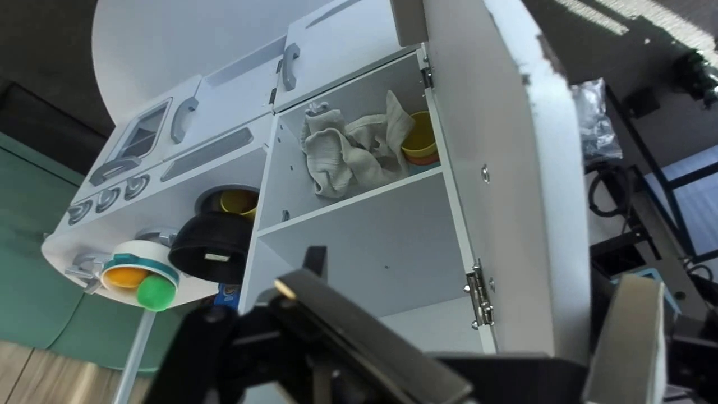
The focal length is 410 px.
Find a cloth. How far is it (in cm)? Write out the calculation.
Position in the image: (352, 152)
Edge pixels: (307, 158), (408, 133)
Size in pixels = √((408 - 307)² + (158 - 133)²) = 104 px
Actual size ≈ 17.0 cm
Distance = focal length × actual size / size in pixels = 410 × 17.0 / 104 = 67.0 cm
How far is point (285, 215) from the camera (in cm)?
56.6
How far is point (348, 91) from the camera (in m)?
0.63
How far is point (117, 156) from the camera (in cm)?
91.1
